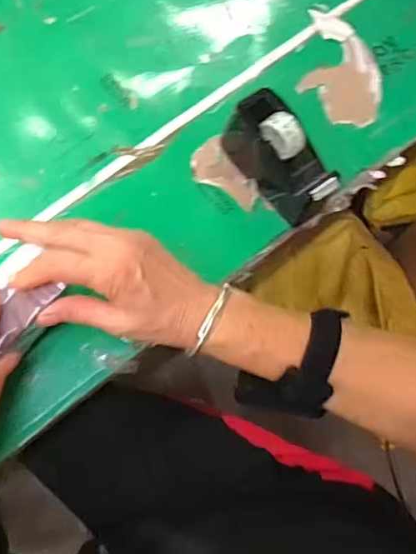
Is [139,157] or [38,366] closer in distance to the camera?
[38,366]

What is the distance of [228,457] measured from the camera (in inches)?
20.14

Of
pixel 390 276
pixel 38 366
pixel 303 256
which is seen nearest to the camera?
pixel 38 366

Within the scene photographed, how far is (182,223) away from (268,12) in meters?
0.245

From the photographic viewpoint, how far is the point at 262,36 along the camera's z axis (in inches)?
21.24

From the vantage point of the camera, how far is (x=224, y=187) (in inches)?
19.78

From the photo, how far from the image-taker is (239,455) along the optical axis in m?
0.512

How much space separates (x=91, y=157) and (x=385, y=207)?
0.660 m

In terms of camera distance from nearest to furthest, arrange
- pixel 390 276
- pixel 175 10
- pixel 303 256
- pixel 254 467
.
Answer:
pixel 254 467
pixel 175 10
pixel 390 276
pixel 303 256

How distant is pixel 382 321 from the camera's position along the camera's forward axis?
2.570ft

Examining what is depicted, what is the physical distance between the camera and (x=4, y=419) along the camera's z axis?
420 mm

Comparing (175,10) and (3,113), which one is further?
(175,10)

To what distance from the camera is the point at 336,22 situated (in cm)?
55.6

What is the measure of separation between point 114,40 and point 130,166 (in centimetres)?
14.5

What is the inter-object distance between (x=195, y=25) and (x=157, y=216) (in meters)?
0.215

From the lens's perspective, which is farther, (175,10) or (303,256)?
(303,256)

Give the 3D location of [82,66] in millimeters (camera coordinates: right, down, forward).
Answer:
(-129, -217, 523)

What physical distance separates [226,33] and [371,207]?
0.547 m

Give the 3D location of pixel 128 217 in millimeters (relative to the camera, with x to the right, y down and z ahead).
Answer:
(-75, -56, 483)

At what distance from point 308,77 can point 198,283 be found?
27.6 centimetres

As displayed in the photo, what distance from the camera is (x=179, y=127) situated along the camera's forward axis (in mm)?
510

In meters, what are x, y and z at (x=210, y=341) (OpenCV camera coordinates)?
(0.001, 0.046, 0.376)

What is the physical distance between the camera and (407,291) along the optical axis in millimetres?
763
